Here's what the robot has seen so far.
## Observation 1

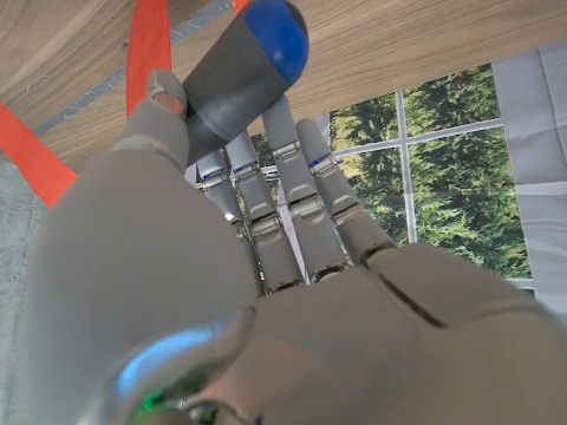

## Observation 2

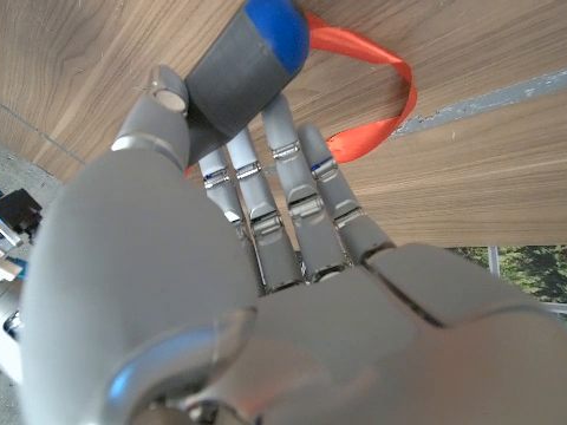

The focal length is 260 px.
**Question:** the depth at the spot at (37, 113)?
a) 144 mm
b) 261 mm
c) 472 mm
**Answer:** c

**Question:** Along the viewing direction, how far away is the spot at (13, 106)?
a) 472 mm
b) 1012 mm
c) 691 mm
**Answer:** a

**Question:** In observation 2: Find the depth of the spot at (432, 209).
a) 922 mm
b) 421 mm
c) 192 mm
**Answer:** b

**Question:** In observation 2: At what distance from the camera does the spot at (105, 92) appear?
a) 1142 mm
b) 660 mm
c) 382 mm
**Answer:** c

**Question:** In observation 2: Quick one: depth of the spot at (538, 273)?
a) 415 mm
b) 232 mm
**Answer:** a

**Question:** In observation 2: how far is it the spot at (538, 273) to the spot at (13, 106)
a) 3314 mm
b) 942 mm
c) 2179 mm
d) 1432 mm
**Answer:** b

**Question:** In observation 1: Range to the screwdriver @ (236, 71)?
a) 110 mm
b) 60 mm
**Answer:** a

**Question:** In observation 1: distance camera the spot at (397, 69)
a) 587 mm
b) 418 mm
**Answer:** b

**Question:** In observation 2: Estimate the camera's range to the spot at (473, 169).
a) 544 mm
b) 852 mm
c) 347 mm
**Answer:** c

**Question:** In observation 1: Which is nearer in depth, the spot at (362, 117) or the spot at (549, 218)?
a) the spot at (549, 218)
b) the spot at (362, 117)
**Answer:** a

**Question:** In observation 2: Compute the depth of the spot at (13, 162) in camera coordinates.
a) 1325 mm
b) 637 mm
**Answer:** b

